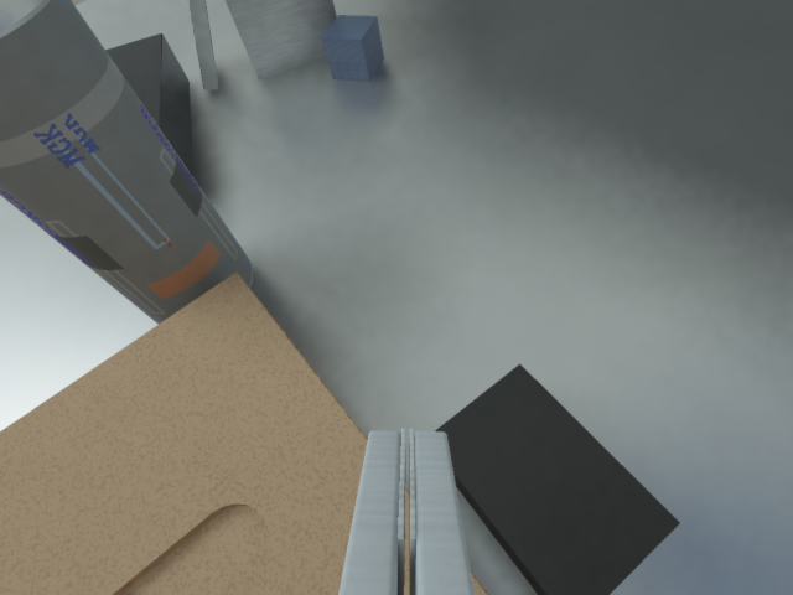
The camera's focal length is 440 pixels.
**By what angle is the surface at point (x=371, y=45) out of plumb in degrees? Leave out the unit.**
0

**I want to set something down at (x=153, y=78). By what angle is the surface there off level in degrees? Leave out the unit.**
0

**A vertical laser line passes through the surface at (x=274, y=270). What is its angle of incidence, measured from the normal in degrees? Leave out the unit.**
0

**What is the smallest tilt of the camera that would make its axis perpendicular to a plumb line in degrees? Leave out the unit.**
56

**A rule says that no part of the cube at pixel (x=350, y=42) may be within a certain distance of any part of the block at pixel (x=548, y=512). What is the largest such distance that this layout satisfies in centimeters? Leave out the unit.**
23.3

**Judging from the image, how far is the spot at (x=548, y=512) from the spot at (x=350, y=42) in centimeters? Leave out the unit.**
28.3

